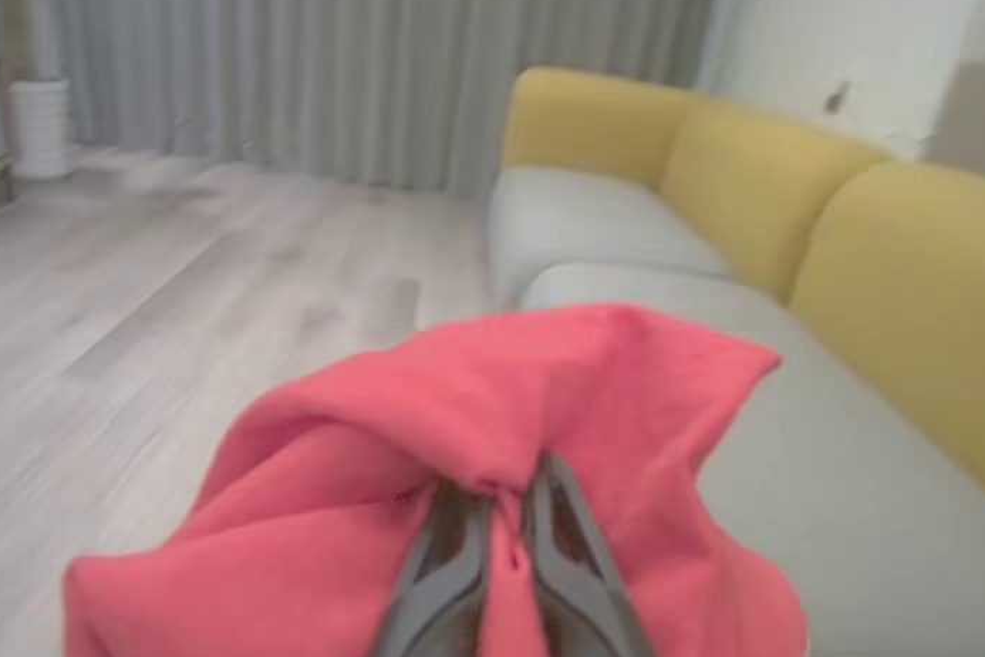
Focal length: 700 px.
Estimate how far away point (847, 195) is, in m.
1.42
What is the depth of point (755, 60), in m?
2.59
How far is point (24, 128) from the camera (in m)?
2.46
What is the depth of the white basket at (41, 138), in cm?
248.6
